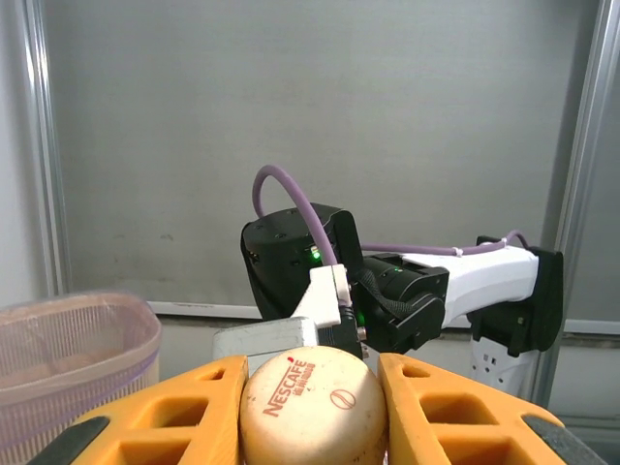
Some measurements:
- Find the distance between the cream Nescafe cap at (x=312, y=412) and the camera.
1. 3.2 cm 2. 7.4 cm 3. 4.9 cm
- 2.
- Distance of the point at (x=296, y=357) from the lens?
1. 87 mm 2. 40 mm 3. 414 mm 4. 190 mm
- 1.
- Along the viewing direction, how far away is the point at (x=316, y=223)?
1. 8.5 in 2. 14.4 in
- 1.
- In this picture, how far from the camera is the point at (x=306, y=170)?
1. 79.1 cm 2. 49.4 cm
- 1.
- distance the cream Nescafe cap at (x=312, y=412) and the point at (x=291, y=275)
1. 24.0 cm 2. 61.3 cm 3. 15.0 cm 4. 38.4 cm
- 3.
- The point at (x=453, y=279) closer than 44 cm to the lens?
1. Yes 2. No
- 1.
